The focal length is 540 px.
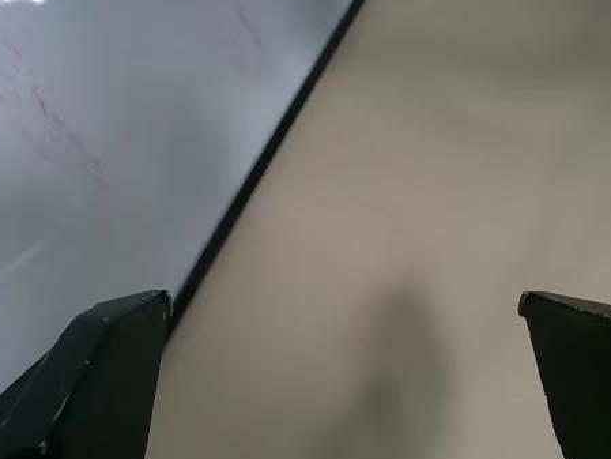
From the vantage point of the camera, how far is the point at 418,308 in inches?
6.41

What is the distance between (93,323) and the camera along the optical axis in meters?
0.075

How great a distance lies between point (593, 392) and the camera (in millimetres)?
78

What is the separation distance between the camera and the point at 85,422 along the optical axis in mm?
64

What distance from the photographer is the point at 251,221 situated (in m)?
0.176

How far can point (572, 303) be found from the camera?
90mm

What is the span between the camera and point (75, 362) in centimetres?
6.7

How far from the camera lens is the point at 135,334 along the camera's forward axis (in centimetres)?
8.3

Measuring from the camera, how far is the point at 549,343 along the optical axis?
9.5 cm
